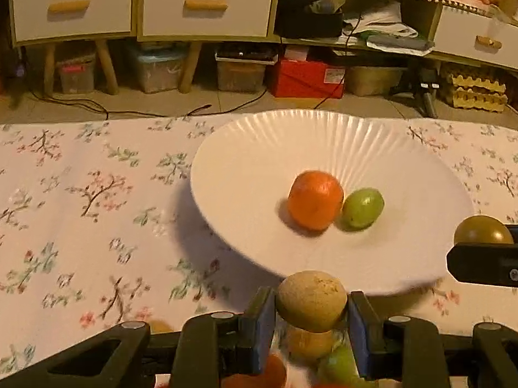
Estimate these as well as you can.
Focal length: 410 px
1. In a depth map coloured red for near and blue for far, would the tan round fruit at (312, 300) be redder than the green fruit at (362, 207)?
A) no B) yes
B)
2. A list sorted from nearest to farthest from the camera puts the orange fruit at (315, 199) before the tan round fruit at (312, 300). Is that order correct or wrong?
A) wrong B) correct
A)
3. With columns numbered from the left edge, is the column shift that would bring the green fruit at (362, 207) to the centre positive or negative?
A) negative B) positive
A)
